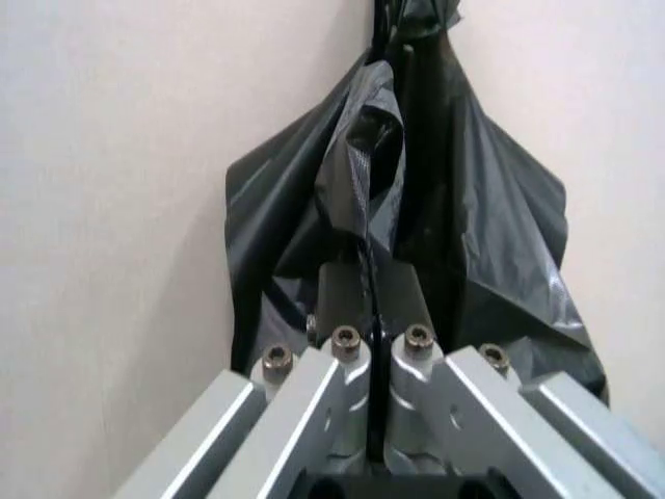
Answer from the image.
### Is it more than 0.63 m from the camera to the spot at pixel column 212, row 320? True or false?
false

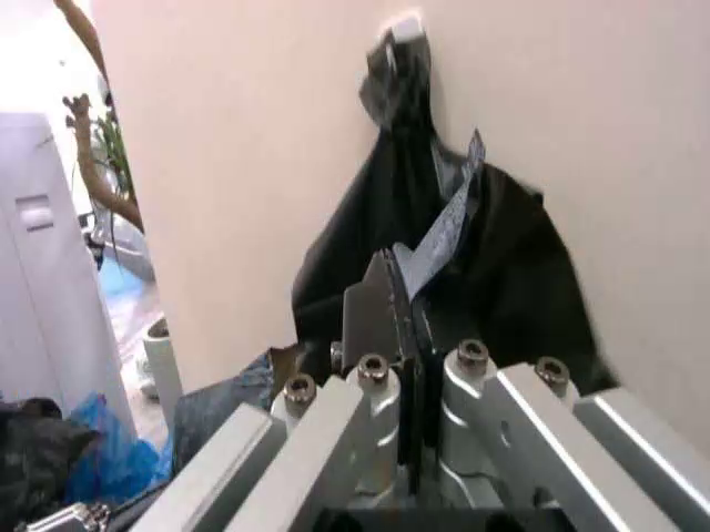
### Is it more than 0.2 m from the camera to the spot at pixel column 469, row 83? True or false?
true

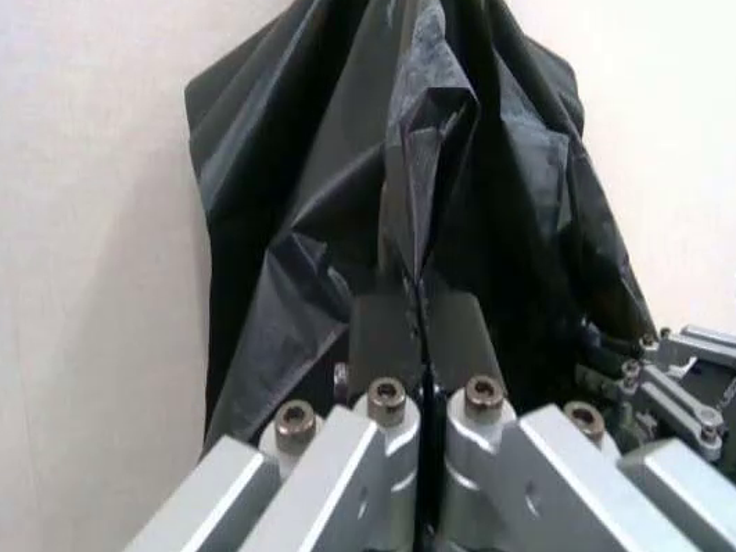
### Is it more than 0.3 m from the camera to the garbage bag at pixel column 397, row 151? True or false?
false

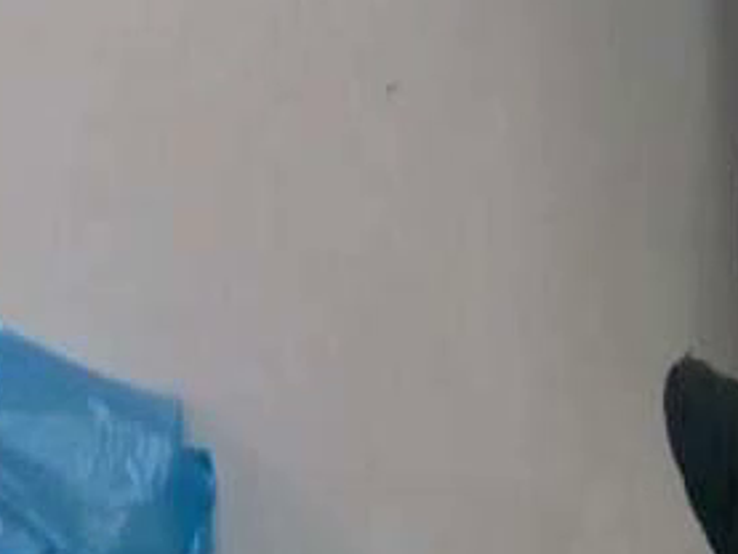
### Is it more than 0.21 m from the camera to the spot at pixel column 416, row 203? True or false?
true

